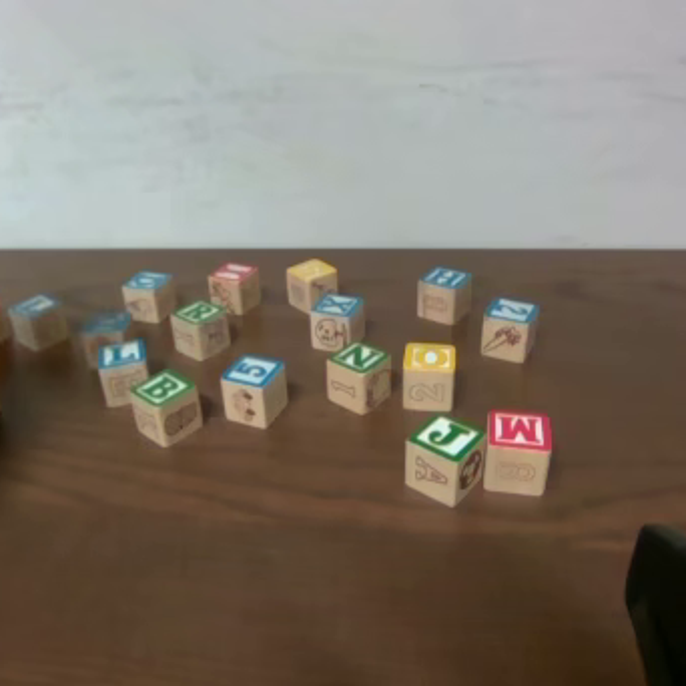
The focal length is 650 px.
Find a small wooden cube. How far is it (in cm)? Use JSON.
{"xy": [444, 448], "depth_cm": 32.3}
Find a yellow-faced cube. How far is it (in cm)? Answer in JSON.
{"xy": [432, 358], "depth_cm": 39.2}
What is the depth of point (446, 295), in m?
0.475
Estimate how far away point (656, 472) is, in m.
0.339
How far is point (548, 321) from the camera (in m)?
0.478
